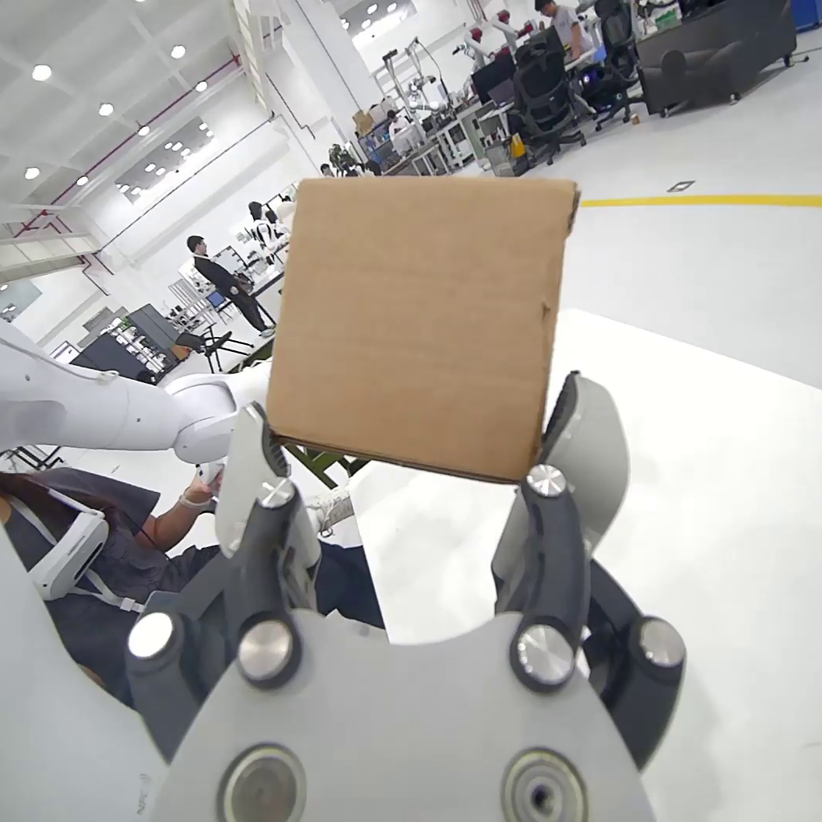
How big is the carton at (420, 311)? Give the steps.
Real span ≈ 7.7 cm
Endpoints: (396, 462), (442, 177)
Apparent span = √((442 - 396)² + (462 - 177)²) = 289 px
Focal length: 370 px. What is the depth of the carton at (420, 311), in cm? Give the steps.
Depth = focal length × real span / apparent span = 370 × 7.7 / 289 = 9.9 cm
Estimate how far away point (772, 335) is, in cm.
110.2
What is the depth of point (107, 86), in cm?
429.4
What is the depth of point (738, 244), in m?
1.449
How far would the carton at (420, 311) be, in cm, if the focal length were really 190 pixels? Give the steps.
Depth = focal length × real span / apparent span = 190 × 7.7 / 289 = 5.1 cm
